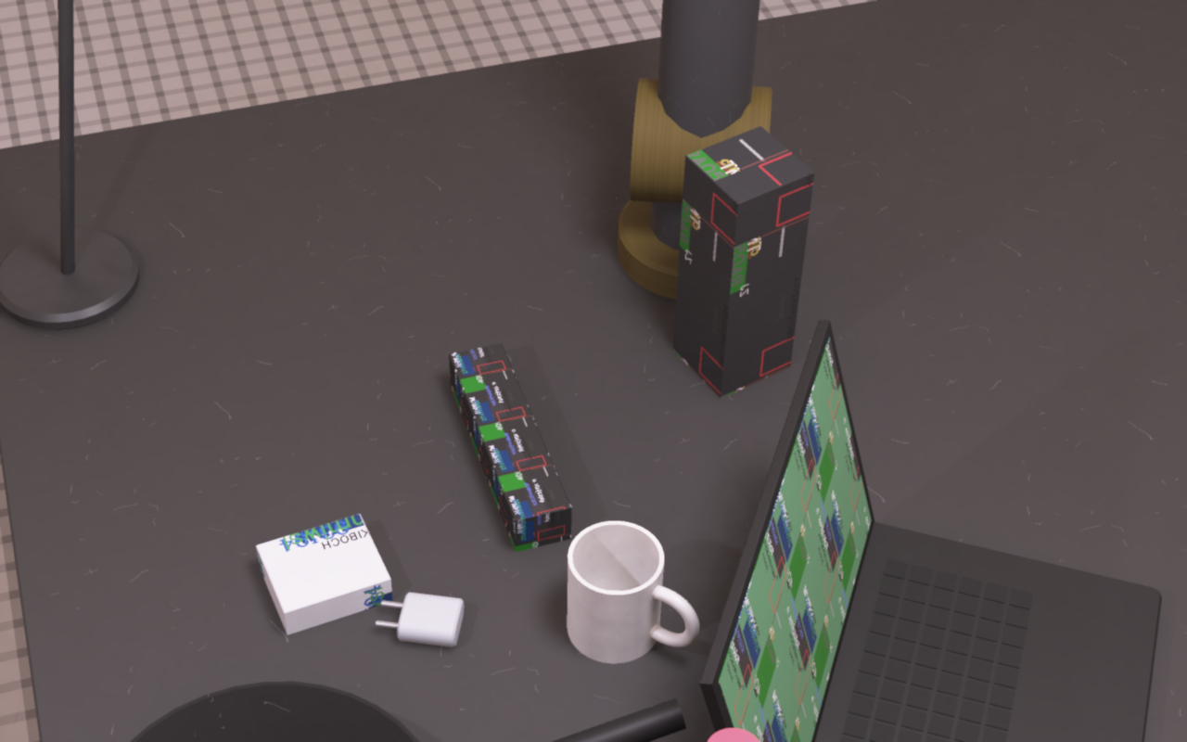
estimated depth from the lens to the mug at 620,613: 1.4 meters
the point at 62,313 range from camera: 1.7 meters
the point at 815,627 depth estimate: 1.4 meters
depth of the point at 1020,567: 1.5 meters
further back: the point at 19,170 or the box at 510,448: The point at 19,170
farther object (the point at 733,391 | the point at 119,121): The point at 119,121
